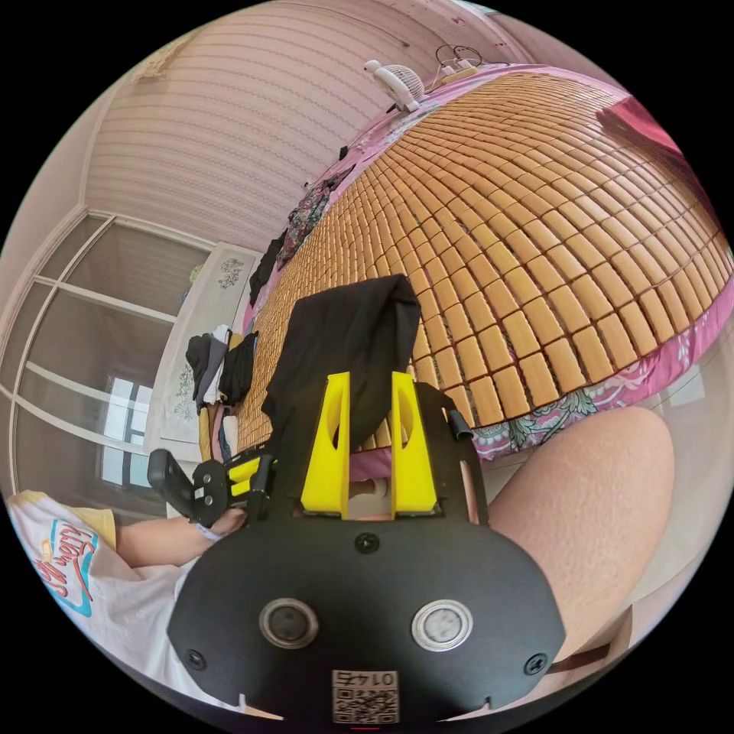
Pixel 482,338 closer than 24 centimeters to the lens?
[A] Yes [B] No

[A]

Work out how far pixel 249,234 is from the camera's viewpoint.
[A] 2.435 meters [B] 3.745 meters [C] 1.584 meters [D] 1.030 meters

[C]

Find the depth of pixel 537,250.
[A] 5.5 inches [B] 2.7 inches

[A]

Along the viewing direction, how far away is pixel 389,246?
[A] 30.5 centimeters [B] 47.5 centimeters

[A]

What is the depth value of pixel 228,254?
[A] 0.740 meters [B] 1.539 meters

[B]

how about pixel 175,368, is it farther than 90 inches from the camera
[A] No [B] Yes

[A]

